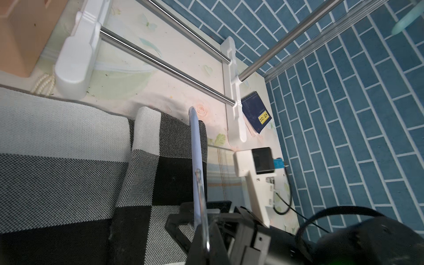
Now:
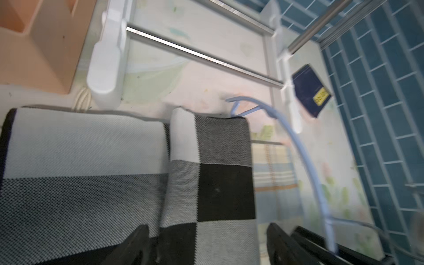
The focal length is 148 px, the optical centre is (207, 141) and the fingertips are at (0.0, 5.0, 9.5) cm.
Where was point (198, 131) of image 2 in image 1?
[162, 128]
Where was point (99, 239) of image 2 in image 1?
[50, 218]
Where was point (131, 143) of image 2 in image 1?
[94, 132]
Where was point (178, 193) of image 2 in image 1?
[136, 178]
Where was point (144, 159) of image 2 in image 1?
[106, 147]
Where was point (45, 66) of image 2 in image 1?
[12, 47]
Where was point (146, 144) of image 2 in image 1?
[109, 134]
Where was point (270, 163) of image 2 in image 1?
[221, 164]
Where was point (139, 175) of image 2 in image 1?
[99, 161]
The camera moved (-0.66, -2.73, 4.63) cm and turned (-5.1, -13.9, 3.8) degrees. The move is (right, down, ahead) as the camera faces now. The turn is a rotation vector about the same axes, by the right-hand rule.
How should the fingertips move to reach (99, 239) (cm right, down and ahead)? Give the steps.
In image 1: (50, 218)
Lens distortion: small
With the camera's turn undone = (50, 218) rotated by (5.1, 13.9, -3.8) degrees = (119, 197)
Shift in y = 197 - 239 = -42 px
Pixels from centre = 197 - 141 = 56 px
Depth = (focal length * move down - pixels from centre * move ahead) / shift = (148 * (-2.73) - 56 * 4.63) / (-42) = (-404.04 - 259.28) / (-42) = -663.32 / (-42) = 15.8 cm
Right of the camera: about -11.5 cm
Down from the camera: about 9.8 cm
Offset = (right, down, depth) - fingertips = (-11.5, 9.8, 15.8) - (0.0, 5.0, 9.5) = (-11.5, 4.8, 6.3) cm
Between the fingers? no
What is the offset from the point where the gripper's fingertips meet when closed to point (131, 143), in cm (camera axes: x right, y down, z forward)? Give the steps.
In image 1: (94, 132)
Lens distortion: small
With the camera's turn undone = (94, 132) rotated by (5.1, 13.9, -3.8) degrees = (142, 126)
Shift in y = 126 - 143 = -17 px
Pixels from centre = 126 - 141 = -15 px
Depth = (focal length * move down - pixels from centre * move ahead) / shift = (148 * (-2.73) - (-15) * 4.63) / (-17) = (-404.04 - (-69.45)) / (-17) = -334.59 / (-17) = 19.7 cm
Right of the camera = (x - centre x) * depth / focal length = (131 - 207) * 19.7 / 148 = -10.1 cm
Down from the camera = (y - centre y) * depth / focal length = (143 - 141) * 19.7 / 148 = 0.3 cm
Offset = (right, down, depth) - fingertips = (-10.1, 0.3, 19.7) - (0.0, 5.0, 9.5) = (-10.1, -4.7, 10.2) cm
Between the fingers? no
